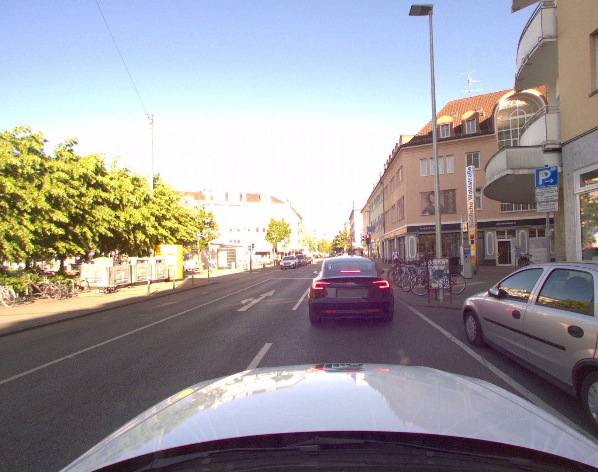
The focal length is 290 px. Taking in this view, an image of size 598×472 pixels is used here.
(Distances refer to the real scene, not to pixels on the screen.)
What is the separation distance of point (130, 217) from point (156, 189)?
3931 mm

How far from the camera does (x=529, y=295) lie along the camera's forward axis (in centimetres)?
301

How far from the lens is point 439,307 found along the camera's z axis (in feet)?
24.4

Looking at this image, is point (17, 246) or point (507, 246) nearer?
point (17, 246)

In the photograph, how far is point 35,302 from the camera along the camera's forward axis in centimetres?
1253

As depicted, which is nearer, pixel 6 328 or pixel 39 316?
pixel 6 328

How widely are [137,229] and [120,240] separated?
3.56 ft

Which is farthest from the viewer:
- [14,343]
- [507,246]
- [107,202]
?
[507,246]

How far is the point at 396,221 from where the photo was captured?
3116 centimetres

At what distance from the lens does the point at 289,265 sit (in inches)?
1369

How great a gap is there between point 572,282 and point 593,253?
6.95 meters

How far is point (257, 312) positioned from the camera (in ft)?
25.8

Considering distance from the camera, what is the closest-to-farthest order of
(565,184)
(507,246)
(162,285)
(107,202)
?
(565,184) → (107,202) → (162,285) → (507,246)

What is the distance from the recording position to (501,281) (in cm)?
371

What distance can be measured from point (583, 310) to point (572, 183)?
24.7 feet

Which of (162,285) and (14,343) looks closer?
(14,343)

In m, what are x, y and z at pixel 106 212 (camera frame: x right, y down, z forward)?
(-9.40, -1.09, 16.12)

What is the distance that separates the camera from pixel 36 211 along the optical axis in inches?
523

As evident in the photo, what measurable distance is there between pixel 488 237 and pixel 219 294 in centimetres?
2194

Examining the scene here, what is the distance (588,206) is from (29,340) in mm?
13814

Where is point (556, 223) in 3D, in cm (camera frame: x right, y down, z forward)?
(942, -48, 968)

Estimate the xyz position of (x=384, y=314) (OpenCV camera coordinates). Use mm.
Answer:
(1754, 1584, 5729)

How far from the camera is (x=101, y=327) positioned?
7.53 meters
